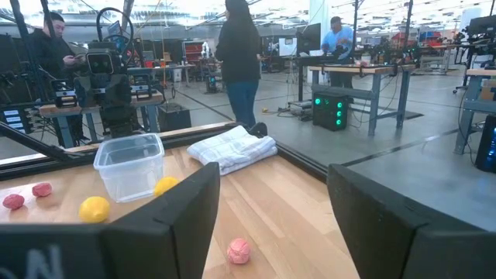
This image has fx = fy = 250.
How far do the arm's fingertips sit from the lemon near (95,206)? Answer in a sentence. From the fingertips, the distance to the lemon near (95,206) comes to 40.5 cm.
